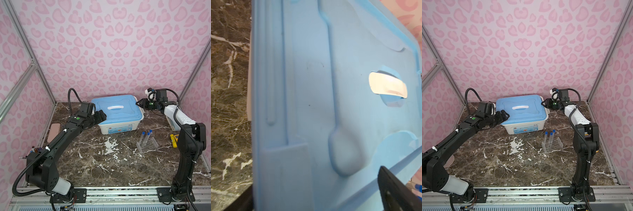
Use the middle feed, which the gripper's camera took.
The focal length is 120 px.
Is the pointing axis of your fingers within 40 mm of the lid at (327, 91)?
No
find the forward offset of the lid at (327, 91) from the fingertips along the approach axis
0.036 m
